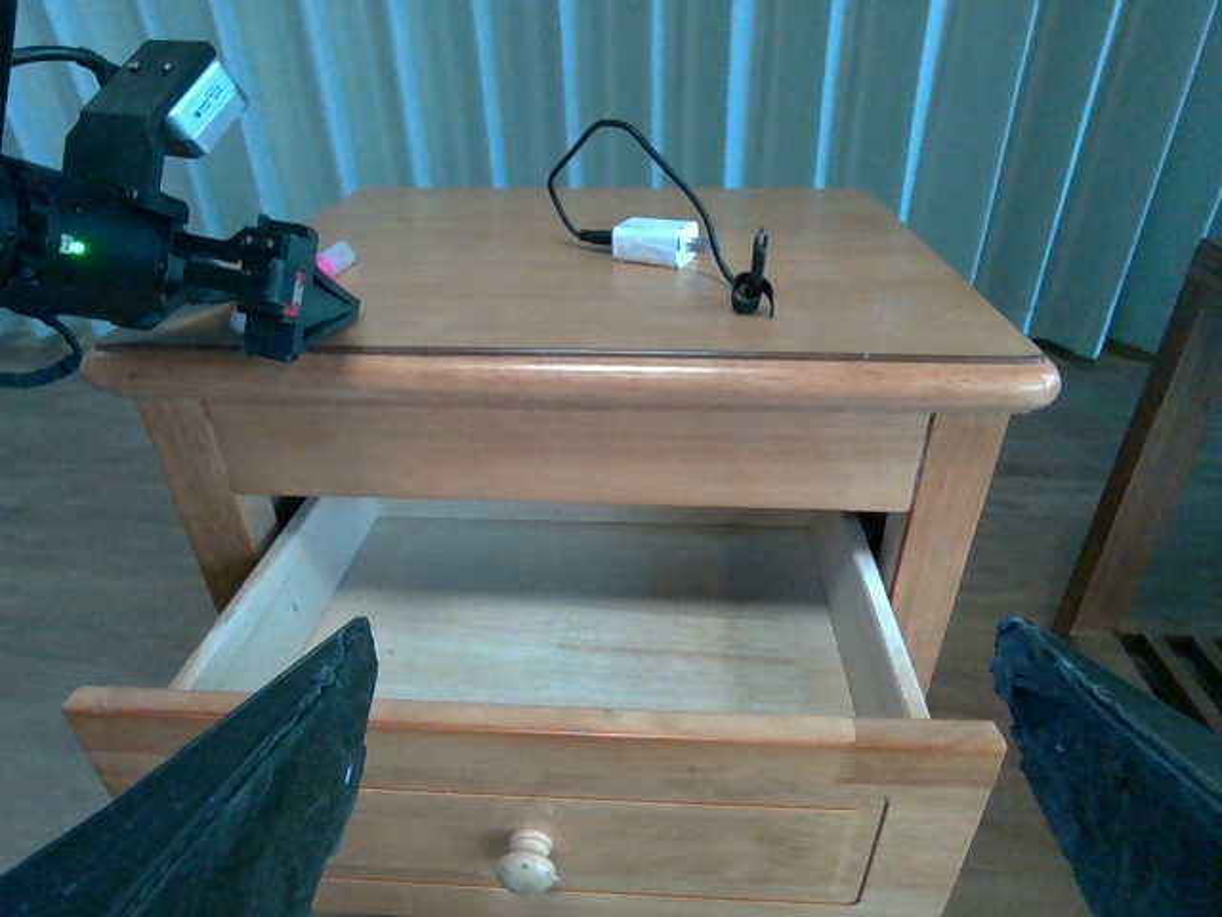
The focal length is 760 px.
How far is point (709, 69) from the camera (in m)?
1.270
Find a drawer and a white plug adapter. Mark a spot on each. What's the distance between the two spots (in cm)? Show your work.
Drawer: pixel (499, 734), depth: about 29.0 cm
White plug adapter: pixel (653, 241), depth: about 47.5 cm
Gap in the image plane: about 25.3 cm
Depth gap = 47.5 - 29.0 = 18.5 cm
Straight-line distance = sqrt(gap in the image plane^2 + depth gap^2) = sqrt(25.3^2 + 18.5^2) = 31.3 cm
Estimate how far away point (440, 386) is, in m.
0.365
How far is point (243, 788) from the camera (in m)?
0.069
